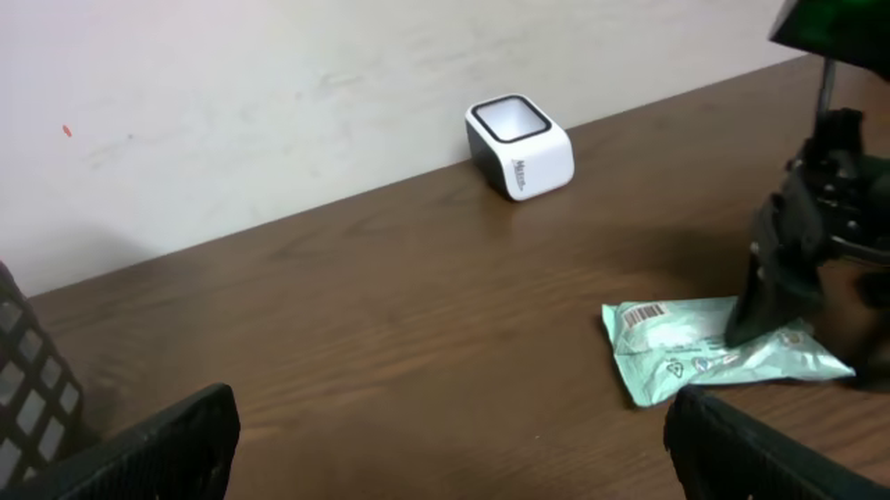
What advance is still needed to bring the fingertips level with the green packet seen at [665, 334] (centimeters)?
about 16.9 cm
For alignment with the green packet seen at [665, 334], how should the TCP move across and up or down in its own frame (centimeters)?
right 14.2 cm; down 10.5 cm
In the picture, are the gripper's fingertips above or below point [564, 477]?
above
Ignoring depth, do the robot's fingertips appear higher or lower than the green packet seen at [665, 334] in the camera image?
lower
